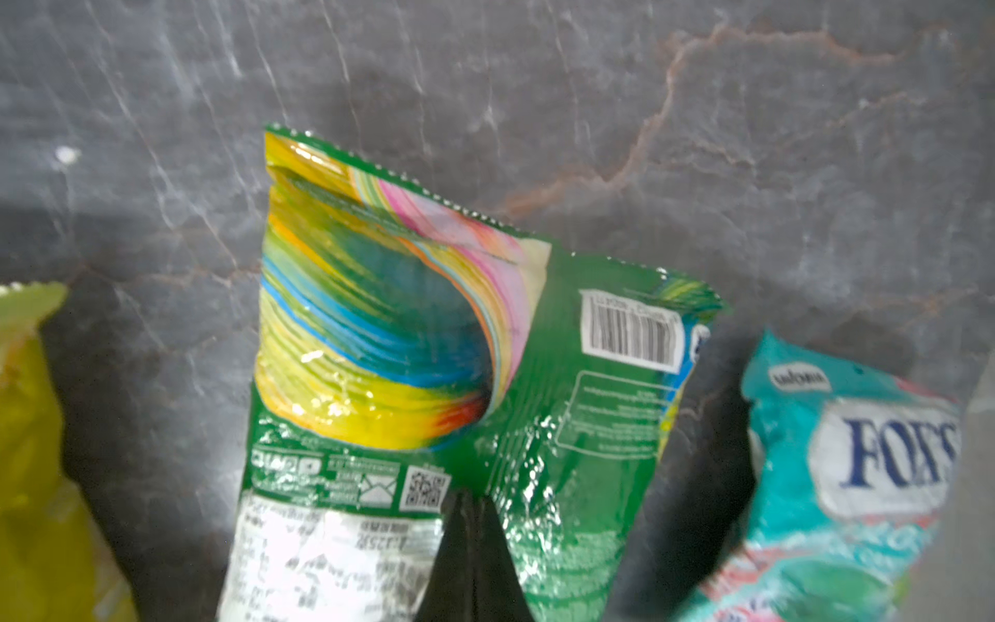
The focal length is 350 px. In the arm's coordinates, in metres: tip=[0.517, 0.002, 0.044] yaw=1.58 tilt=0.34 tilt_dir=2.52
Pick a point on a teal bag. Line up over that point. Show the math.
Teal bag: pixel (851, 485)
Spot straight below the gripper: (455, 447)
Offset right in the picture: about 0.121 m
Offset up in the picture: about -0.004 m
Picture right, in the arm's axes = (cos(yaw), sin(yaw)) = (cos(1.58), sin(1.58)) = (-0.009, 1.000)
Picture up, in the arm's axes = (-sin(yaw), cos(yaw)) = (-1.000, -0.009)
Move = offset right * picture right + offset up * picture up = 0.121 * (-0.009, 1.000) + (-0.004) * (-1.000, -0.009) = (0.003, 0.121) m
New position = tip + move = (0.517, 0.002) + (0.003, 0.121) = (0.520, 0.123) m
Distance to move = sqrt(0.003^2 + 0.121^2) = 0.121 m
Already lined up (within 0.02 m)? 0.121 >= 0.02, so no
